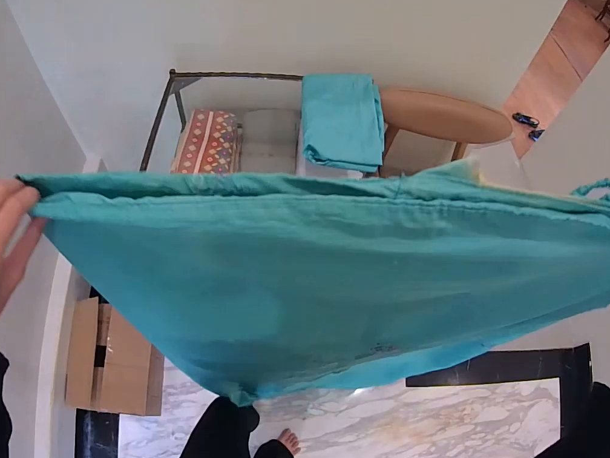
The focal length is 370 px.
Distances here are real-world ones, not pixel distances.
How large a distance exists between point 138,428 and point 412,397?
3.727 ft

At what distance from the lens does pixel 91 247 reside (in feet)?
0.889

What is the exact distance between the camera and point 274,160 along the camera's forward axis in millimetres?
1426

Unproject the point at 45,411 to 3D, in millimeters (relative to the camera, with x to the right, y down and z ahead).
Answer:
(-884, 596, 928)

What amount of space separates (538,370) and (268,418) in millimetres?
1374

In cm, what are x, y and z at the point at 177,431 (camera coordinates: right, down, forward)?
(-49.4, 78.3, 123.6)

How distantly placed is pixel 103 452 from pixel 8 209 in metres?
1.466

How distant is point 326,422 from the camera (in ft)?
4.278

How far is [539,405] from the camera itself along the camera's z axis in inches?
58.18

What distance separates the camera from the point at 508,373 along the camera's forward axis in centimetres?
150.0

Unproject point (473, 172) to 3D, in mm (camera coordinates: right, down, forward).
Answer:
(104, -37, 212)

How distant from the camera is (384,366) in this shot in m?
1.002

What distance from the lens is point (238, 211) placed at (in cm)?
21.5

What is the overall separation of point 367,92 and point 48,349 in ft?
4.308

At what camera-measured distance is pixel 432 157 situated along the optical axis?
129.8 centimetres

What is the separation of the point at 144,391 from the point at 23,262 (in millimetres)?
1095

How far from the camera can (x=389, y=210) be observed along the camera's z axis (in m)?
0.216

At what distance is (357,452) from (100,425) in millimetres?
1071
